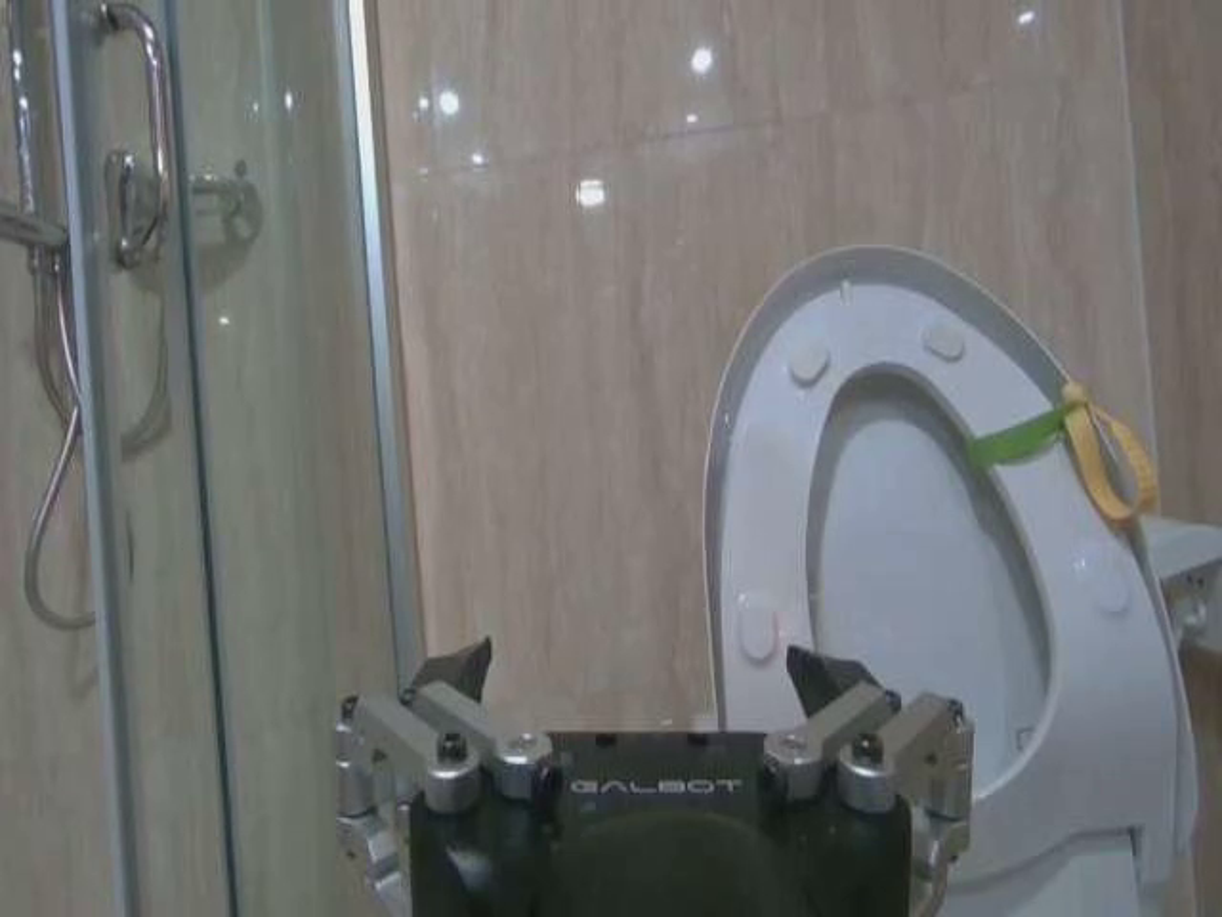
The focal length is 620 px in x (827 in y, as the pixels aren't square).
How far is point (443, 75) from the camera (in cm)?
88.5
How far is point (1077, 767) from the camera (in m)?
0.492
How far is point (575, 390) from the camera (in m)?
0.864
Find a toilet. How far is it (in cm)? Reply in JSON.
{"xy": [982, 587], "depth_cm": 57.4}
